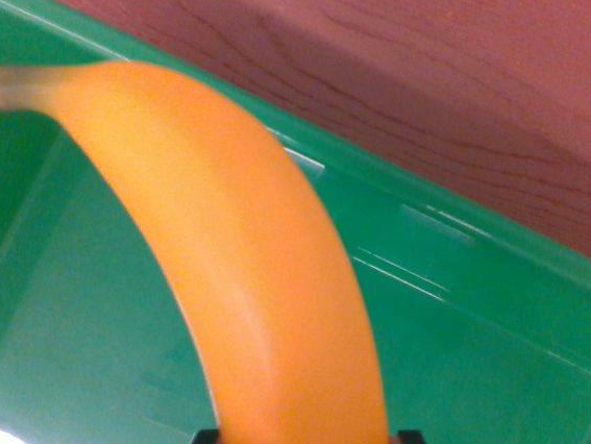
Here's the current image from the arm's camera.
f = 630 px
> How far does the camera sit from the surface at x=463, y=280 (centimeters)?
36.1 cm
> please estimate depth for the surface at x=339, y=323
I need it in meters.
0.124 m
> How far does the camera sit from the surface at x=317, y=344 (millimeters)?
120 mm
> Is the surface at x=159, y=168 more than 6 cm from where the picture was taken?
Yes
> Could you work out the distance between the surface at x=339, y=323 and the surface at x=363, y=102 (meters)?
0.266 m
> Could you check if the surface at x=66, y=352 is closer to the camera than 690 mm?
Yes
